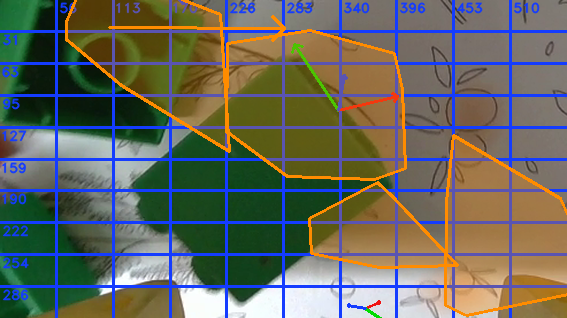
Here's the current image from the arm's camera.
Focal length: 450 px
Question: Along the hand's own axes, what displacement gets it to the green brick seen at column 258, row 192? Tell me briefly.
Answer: Looks like 1.6 cm left, 2.7 cm up and 0.0 cm back.

